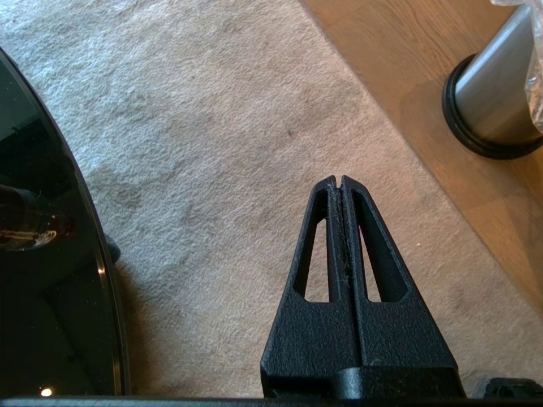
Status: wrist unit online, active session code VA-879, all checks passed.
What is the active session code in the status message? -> VA-879
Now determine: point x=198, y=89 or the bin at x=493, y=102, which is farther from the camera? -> Point x=198, y=89
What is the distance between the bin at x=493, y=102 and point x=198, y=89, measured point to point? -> Roughly 0.562 m
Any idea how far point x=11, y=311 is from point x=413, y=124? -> Roughly 0.697 m
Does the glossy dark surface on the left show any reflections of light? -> Yes, a small bright light is reflected near its bottom.
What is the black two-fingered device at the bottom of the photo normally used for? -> Gripping and picking up objects
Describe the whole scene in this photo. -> A black gripper with two tapered, slotted fingers points out over a light carpet or rug. A glossy dark surface with a curved edge fills the left side. At the upper right, a silvery cylindrical object with a black base and some clear plastic at its top stands on a wooden floor.
